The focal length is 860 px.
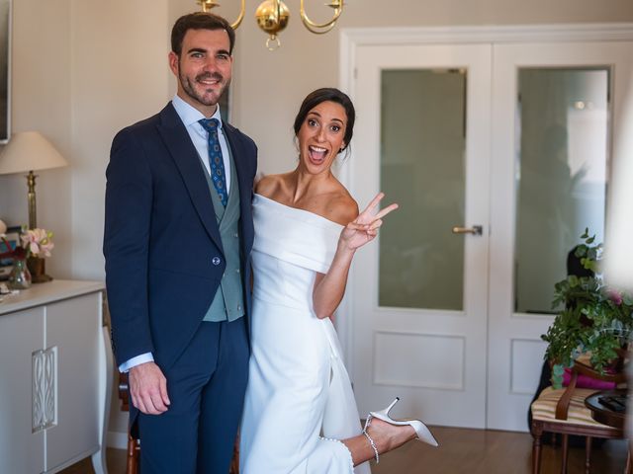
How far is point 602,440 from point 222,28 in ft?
11.3

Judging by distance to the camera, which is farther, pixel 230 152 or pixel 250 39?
pixel 250 39

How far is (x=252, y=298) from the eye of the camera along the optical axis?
2.70 metres

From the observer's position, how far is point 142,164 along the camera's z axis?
7.13 ft

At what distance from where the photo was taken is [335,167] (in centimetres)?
508

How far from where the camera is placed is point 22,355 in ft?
10.4

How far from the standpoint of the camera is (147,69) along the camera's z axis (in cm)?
409

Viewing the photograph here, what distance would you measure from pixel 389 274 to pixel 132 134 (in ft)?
10.4

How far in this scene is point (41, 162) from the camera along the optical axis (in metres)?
3.61

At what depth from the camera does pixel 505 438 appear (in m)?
4.85

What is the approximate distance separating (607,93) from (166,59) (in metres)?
2.50

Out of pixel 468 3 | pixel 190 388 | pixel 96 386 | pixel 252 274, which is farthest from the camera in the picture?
pixel 468 3

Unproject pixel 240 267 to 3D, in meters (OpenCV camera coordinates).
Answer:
(-0.21, 0.08, 2.38)

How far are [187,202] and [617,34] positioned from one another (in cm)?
344

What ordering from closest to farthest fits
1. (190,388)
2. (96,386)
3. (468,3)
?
1. (190,388)
2. (96,386)
3. (468,3)

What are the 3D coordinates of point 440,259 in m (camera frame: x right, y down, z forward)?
(0.74, 0.13, 5.14)

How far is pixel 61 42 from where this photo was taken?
4.14 m

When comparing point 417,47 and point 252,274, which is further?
point 417,47

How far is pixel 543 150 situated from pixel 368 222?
297 cm

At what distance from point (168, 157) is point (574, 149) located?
3328 mm

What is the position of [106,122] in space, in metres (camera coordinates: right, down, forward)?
(-1.02, -0.55, 4.19)

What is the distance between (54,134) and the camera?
411 cm

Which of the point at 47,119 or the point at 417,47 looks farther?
the point at 417,47
